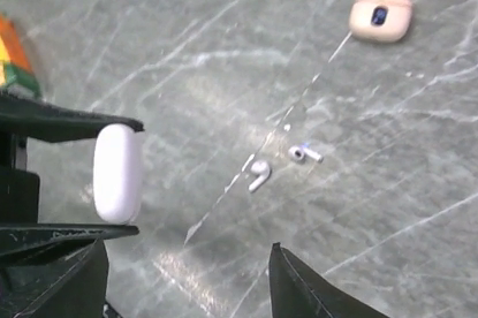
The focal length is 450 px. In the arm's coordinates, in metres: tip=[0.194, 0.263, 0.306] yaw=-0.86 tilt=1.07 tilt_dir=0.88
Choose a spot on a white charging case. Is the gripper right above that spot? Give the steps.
White charging case: pixel (118, 153)
Going straight down, the gripper lands at: (293, 271)
Offset right in the picture ≈ -0.062 m
Offset up in the picture ≈ 0.057 m
Picture right, in the arm's axes = (cos(yaw), sin(yaw)) = (cos(-0.86), sin(-0.86)) = (0.652, -0.758)
Picture up, in the arm's axes = (-sin(yaw), cos(yaw)) = (0.758, 0.652)
Move = offset right × picture right + offset up × picture up = -0.062 × (0.652, -0.758) + 0.057 × (0.758, 0.652) = (0.003, 0.084) m
Target = tip + move = (0.194, 0.263) + (0.003, 0.084) = (0.197, 0.347) m
Length of the move = √(0.003² + 0.084²) = 0.084 m
Lined up (within 0.02 m)? 0.084 ≥ 0.02, so no
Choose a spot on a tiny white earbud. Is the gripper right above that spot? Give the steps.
Tiny white earbud: pixel (260, 168)
Going straight down, the gripper lands at: (293, 271)
Offset right in the picture ≈ -0.027 m
Offset up in the picture ≈ 0.097 m
Picture right, in the arm's axes = (cos(yaw), sin(yaw)) = (cos(-0.86), sin(-0.86)) = (0.652, -0.758)
Picture up, in the arm's axes = (-sin(yaw), cos(yaw)) = (0.758, 0.652)
Move = offset right × picture right + offset up × picture up = -0.027 × (0.652, -0.758) + 0.097 × (0.758, 0.652) = (0.056, 0.084) m
Target = tip + move = (0.194, 0.263) + (0.056, 0.084) = (0.250, 0.347) m
Length of the move = √(0.056² + 0.084²) = 0.101 m
Lined up (within 0.02 m)? 0.101 ≥ 0.02, so no
